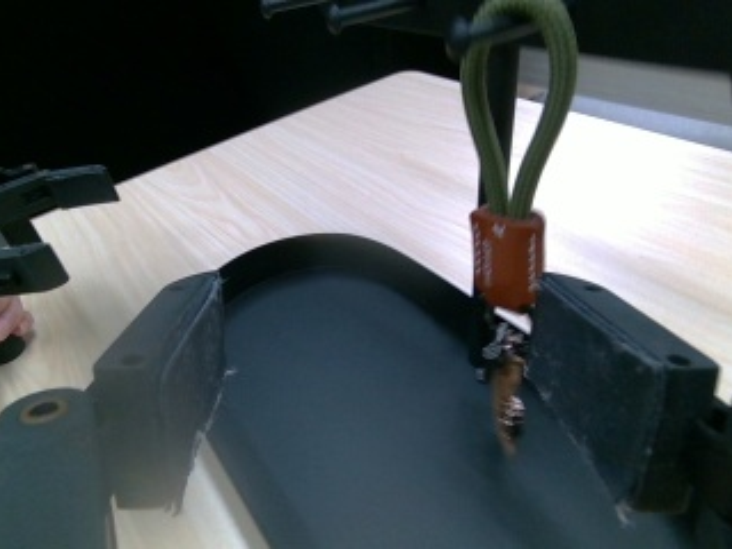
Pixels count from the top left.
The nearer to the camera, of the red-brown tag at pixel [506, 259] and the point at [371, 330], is the red-brown tag at pixel [506, 259].
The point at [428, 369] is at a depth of 28.0 centimetres.
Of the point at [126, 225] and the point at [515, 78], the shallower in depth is the point at [515, 78].
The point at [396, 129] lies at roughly 53.2 centimetres from the camera.
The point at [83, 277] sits 37.2 centimetres from the camera.
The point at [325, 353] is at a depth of 29.6 centimetres.
